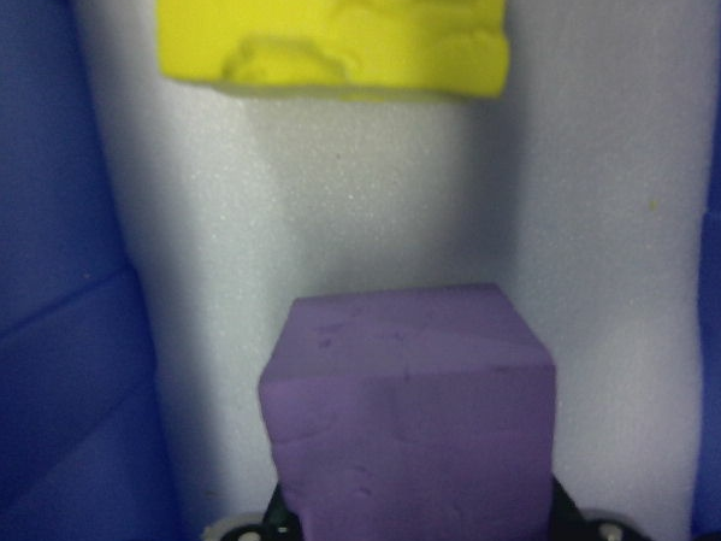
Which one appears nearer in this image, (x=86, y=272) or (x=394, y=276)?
(x=86, y=272)

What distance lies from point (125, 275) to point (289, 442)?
0.09 m

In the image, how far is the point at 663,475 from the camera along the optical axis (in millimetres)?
185

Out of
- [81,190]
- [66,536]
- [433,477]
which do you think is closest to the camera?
[433,477]

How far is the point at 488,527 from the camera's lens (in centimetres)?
10.7

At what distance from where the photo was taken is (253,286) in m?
0.18

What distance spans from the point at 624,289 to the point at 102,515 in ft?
0.53

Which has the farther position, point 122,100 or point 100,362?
point 122,100

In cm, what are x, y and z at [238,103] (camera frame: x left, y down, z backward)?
(3.6, -5.0, -16.7)

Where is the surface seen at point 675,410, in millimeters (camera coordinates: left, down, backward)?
(-103, 46, -179)

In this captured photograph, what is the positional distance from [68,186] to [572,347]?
0.505 ft

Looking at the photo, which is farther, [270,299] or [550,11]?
[270,299]

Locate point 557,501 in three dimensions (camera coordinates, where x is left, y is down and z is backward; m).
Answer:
(-0.043, 0.050, -0.120)

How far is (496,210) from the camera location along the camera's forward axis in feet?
0.56

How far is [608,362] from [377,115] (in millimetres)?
107

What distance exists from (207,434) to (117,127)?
0.340 ft

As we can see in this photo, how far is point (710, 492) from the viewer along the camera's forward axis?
17.5 centimetres

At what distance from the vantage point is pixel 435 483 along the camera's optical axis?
0.347 ft

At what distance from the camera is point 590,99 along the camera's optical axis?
0.16 metres

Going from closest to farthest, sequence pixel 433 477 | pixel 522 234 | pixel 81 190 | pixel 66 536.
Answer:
pixel 433 477
pixel 66 536
pixel 81 190
pixel 522 234

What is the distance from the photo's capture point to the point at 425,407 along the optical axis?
0.337 ft

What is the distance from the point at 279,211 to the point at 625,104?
10.7 cm

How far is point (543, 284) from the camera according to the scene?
17.4 centimetres
